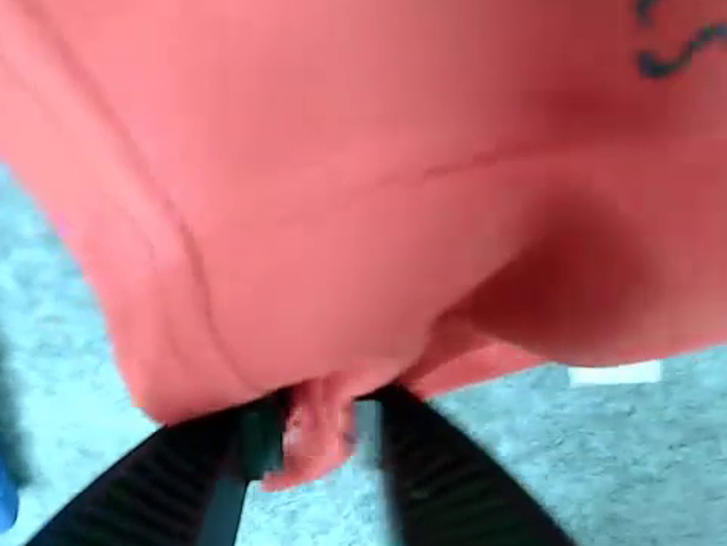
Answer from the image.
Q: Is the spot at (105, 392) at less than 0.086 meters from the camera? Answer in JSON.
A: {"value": false}
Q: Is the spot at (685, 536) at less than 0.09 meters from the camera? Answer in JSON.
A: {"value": false}
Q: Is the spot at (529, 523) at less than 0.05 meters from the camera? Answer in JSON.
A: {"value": false}
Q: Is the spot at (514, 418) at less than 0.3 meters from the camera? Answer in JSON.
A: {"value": true}
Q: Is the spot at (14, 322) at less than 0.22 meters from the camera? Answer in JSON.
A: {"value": true}
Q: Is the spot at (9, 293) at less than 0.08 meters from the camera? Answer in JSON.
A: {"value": false}
